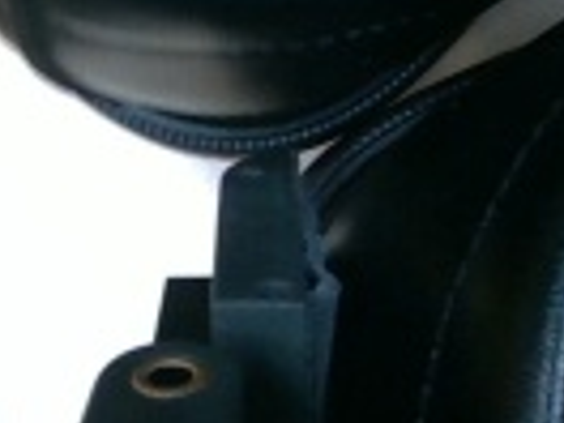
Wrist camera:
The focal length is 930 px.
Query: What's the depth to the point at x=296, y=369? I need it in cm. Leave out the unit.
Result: 8.1
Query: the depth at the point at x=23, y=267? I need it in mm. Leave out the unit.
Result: 175
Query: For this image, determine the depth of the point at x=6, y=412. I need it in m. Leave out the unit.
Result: 0.179
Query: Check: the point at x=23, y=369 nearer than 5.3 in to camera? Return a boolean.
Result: False
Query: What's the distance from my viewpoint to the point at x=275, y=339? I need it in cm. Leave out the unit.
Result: 8.0
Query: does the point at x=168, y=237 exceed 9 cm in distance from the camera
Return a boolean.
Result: True
